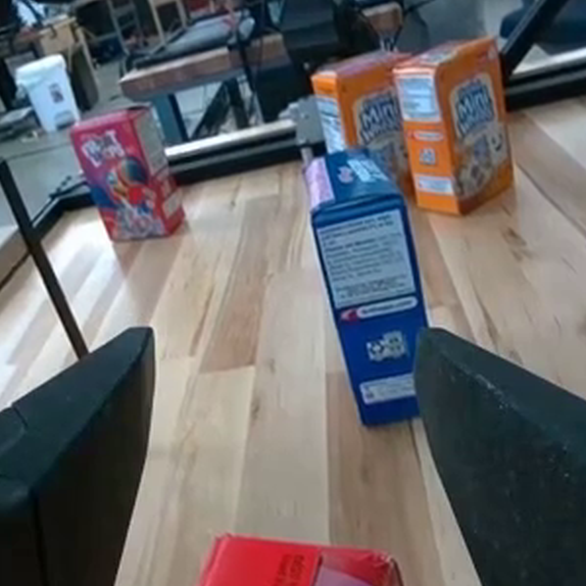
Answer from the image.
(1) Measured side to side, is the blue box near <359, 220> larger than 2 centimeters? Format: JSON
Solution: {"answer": true}
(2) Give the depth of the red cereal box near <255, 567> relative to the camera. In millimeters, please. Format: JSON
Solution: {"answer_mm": 122}
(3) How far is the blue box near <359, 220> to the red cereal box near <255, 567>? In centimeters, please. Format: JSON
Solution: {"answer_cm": 18}
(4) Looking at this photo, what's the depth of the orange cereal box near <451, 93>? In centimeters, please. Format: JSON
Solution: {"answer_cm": 47}
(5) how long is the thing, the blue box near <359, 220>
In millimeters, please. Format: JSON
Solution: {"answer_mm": 137}
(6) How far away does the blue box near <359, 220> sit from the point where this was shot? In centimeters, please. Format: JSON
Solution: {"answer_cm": 28}
